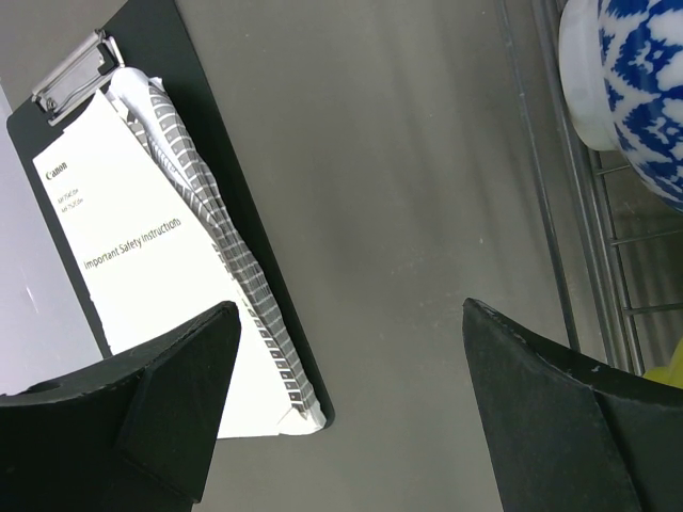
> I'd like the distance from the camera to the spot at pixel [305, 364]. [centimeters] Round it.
approximately 28 centimeters
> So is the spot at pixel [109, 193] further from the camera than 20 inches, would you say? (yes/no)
no
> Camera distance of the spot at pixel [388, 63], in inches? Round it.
approximately 8 inches
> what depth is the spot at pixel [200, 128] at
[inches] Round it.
approximately 11 inches
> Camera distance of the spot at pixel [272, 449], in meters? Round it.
approximately 0.31 meters
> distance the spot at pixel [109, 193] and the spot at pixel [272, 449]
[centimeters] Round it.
approximately 22 centimeters
